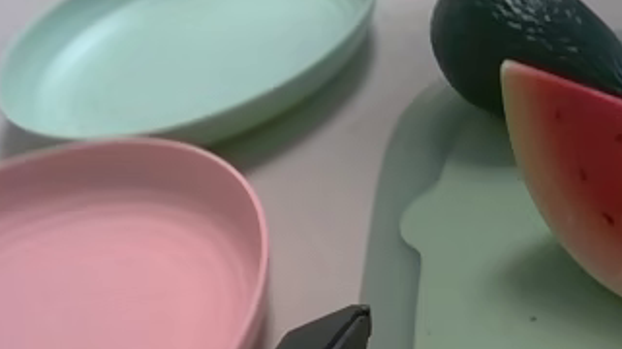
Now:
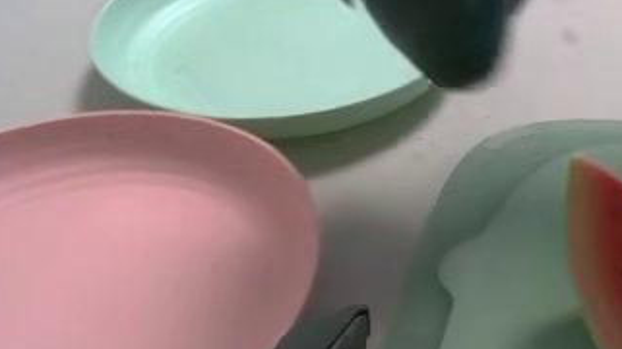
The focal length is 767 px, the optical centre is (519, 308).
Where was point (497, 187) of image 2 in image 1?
[441, 135]
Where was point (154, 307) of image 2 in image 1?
[116, 334]
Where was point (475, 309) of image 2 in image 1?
[445, 258]
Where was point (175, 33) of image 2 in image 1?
[84, 66]
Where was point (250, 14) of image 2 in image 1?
[157, 30]
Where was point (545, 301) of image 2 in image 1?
[514, 234]
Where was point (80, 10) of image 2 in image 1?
out of view
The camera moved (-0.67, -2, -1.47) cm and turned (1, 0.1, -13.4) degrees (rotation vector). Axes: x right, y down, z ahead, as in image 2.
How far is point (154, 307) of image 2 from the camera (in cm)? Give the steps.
Same point in image 1: (116, 334)
Lens distortion: small
With the camera's turn undone = (116, 334) rotated by (-1, -0.1, 13.4) degrees = (118, 253)
Shift in y = 253 - 307 = -54 px
Pixels from centre = 253 - 308 = -55 px
Depth = (focal length * move down - pixels from centre * move ahead) / shift = (767 * (-2) - (-55) * (-1.47)) / (-54) = (-1534 - 80.85) / (-54) = -1614.85 / (-54) = 29.9 cm
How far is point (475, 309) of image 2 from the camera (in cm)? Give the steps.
Same point in image 1: (445, 258)
Lens distortion: small
With the camera's turn undone = (445, 258) rotated by (-1, -0.1, 13.4) degrees = (456, 255)
Shift in y = 255 - 309 = -54 px
Pixels from centre = 255 - 308 = -53 px
Depth = (focal length * move down - pixels from centre * move ahead) / shift = (767 * (-2) - (-53) * (-1.47)) / (-54) = (-1534 - 77.91) / (-54) = -1611.91 / (-54) = 29.9 cm
